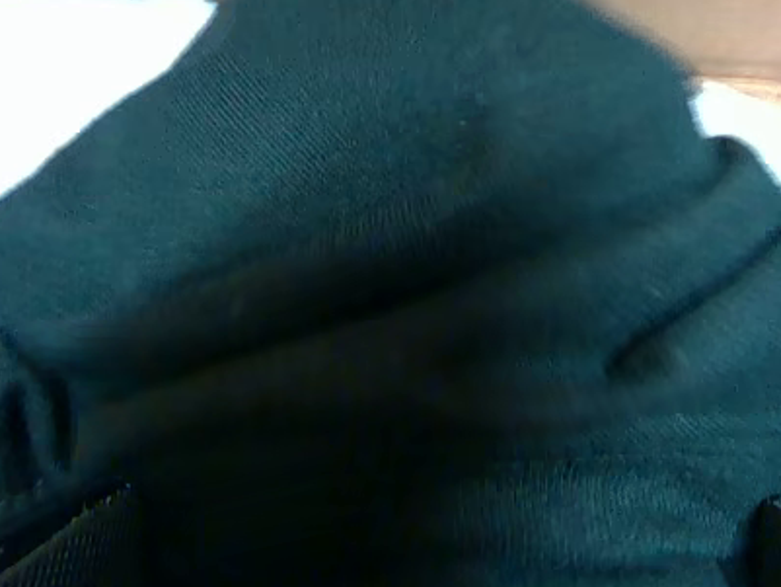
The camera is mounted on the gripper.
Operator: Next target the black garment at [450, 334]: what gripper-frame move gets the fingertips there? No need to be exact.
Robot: 0 millimetres right; 23 millimetres up; 16 millimetres forward
